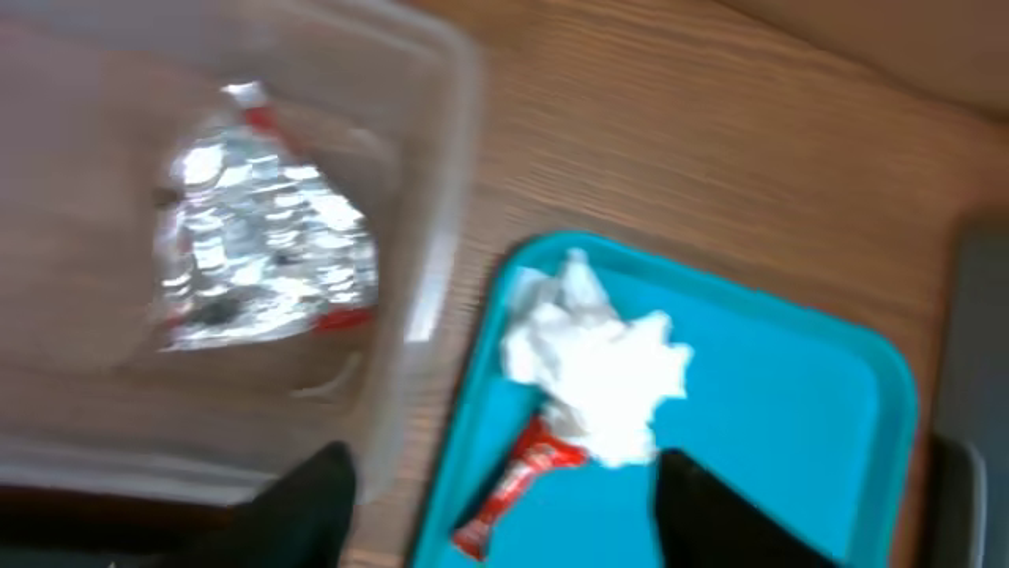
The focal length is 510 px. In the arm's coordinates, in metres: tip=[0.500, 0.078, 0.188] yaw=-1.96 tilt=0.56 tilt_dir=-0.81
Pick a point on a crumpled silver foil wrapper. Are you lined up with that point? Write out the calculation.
Crumpled silver foil wrapper: pixel (260, 259)
Spot straight below the gripper: (415, 363)
Gap right in the picture ≈ -0.076 m
Gap up in the picture ≈ 0.053 m
Picture right, in the arm's axes = (cos(yaw), sin(yaw)) = (cos(-1.96), sin(-1.96)) = (-0.379, -0.925)
Picture up, in the arm's axes = (-sin(yaw), cos(yaw)) = (0.925, -0.379)
Move = gap right × picture right + gap up × picture up = -0.076 × (-0.379, -0.925) + 0.053 × (0.925, -0.379) = (0.078, 0.050) m
Target = tip + move = (0.500, 0.078) + (0.078, 0.050) = (0.578, 0.128) m
Distance to move = √(0.078² + 0.050²) = 0.093 m
Lined up (within 0.02 m)? 0.093 ≥ 0.02, so no
